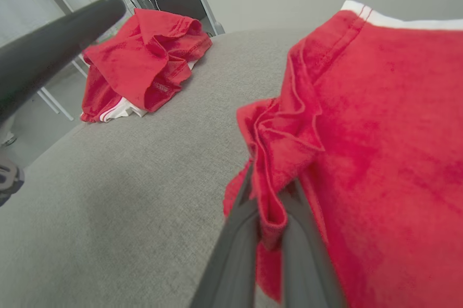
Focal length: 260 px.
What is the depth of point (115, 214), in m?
0.200
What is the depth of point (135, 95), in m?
0.303
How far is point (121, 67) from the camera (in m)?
0.331
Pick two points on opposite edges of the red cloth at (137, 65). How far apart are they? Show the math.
Physical span: about 21.4 cm
Opposite edges: (82, 110), (194, 19)
Span in pixels = sqrt((194 - 82)^2 + (110 - 19)^2) = 144 px
